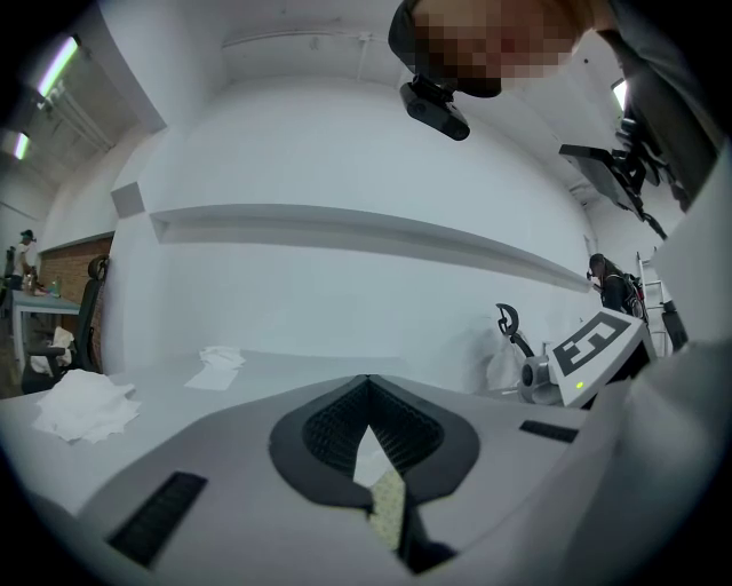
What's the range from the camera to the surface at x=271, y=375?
Approx. 0.528 metres
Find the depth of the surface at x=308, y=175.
Approx. 0.782 metres
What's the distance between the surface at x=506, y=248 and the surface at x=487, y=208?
Approx. 0.327 metres
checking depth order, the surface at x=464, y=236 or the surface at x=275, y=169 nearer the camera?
The surface at x=275, y=169
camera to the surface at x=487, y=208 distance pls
Approx. 1.001 metres
